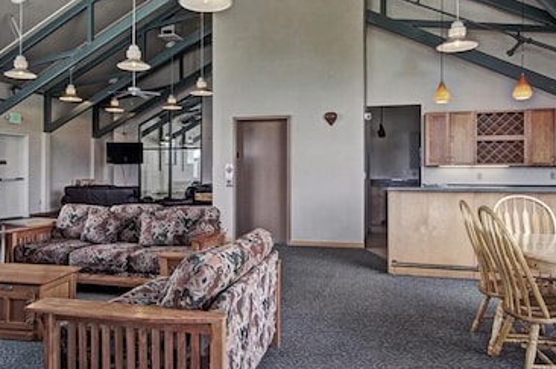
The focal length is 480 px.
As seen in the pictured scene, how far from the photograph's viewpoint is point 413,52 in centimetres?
760

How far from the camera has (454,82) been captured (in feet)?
24.8

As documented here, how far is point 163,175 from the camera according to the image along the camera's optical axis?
14072 millimetres

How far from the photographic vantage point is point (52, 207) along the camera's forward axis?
1171cm

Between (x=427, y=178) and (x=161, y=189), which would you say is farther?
(x=161, y=189)

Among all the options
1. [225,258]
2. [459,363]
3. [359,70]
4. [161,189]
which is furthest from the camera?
[161,189]

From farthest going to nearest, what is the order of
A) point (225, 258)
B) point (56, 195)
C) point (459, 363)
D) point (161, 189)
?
point (161, 189) → point (56, 195) → point (459, 363) → point (225, 258)

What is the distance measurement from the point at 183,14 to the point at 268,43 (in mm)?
3963

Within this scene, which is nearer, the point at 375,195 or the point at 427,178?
the point at 427,178

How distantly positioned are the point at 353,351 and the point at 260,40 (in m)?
5.45

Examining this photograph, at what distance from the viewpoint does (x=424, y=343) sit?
3.50 metres

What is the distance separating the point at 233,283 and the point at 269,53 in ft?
18.5

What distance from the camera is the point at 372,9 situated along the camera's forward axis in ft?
25.1

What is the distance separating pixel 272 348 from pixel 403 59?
18.8 feet

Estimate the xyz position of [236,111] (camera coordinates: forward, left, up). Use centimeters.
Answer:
(762, 69, 119)

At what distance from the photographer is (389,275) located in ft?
18.2

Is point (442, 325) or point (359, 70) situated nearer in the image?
point (442, 325)

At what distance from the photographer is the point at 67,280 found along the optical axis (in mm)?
3668

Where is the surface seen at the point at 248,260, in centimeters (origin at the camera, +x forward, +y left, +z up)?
(266, 17, -42)

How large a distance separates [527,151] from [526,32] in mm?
1744

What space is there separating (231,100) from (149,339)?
581 centimetres

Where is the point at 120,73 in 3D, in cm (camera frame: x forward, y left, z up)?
(1180, 402, 284)

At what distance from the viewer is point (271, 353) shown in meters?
3.25
